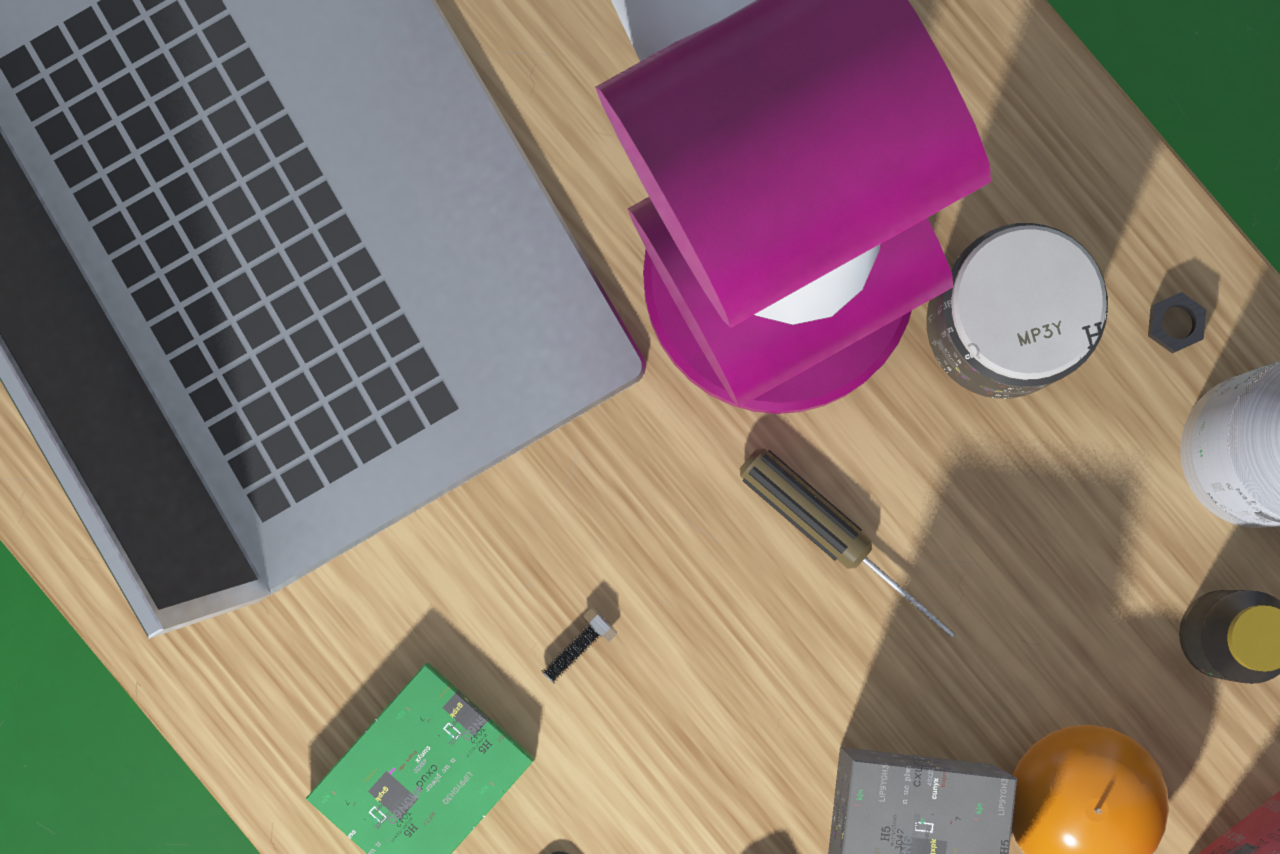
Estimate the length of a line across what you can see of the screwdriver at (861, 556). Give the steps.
Real span ≈ 13.2 cm
Edge pixels: (748, 459), (953, 636)
Span in the image = √((953 - 748)² + (636 - 459)²) = 271 px
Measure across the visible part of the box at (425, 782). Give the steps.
Real span ≈ 7.0 cm
Edge pixels: (366, 730), (474, 826)
Span in the image = √((474 - 366)² + (826 - 730)²) = 144 px
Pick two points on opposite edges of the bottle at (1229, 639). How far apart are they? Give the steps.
Real span ≈ 4.2 cm
Edge pixels: (1229, 590), (1229, 680)
Span in the image = 680 - 590 = 90 px
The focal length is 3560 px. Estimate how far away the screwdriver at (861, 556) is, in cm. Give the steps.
Distance = focal length × real span / span in the image = 3560 × 13.2 / 271 = 173.4 cm
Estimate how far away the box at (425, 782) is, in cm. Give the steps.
Distance = focal length × real span / span in the image = 3560 × 7.0 / 144 = 173.1 cm
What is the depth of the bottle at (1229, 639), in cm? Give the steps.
Distance = focal length × real span / span in the image = 3560 × 4.2 / 90 = 166.1 cm
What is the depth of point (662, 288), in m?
1.721
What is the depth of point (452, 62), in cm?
175.0
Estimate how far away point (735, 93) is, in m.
1.260
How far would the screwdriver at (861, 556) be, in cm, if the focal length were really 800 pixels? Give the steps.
Distance = focal length × real span / span in the image = 800 × 13.2 / 271 = 39.0 cm
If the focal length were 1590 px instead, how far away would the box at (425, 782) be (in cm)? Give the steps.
Distance = focal length × real span / span in the image = 1590 × 7.0 / 144 = 77.3 cm
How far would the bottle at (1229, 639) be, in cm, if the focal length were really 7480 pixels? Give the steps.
Distance = focal length × real span / span in the image = 7480 × 4.2 / 90 = 349.1 cm
